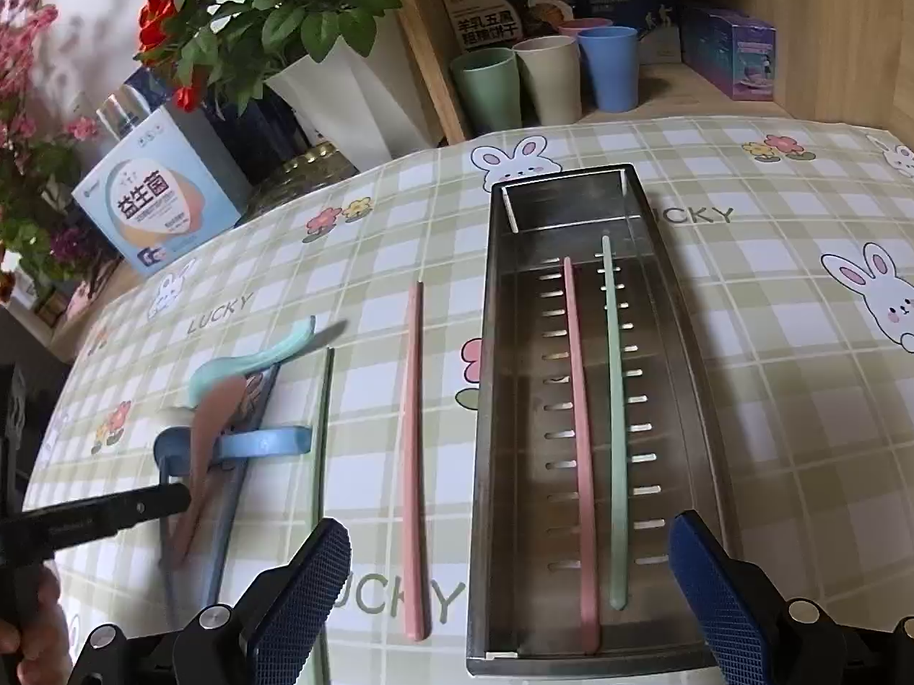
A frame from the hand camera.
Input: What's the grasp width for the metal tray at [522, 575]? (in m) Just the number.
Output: 0.096
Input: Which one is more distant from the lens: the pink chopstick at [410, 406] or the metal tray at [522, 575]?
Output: pink chopstick
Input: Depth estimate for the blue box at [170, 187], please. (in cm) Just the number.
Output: 46.1
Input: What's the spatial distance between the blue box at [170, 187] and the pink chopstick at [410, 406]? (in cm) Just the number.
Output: 59.1
